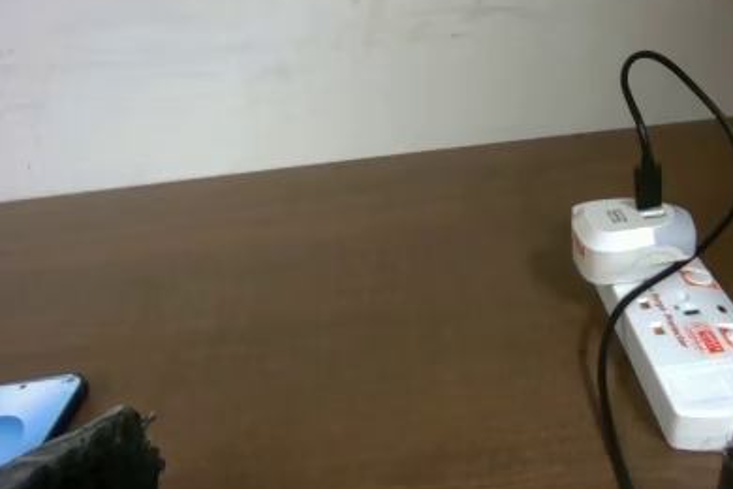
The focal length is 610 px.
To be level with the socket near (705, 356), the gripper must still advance 18 cm.
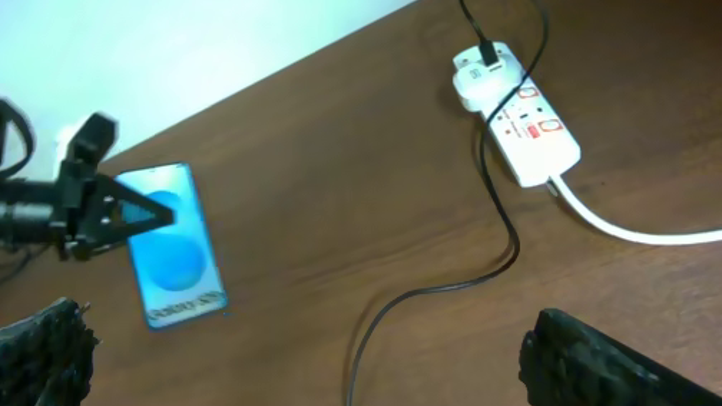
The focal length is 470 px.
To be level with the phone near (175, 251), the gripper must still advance 30 cm.
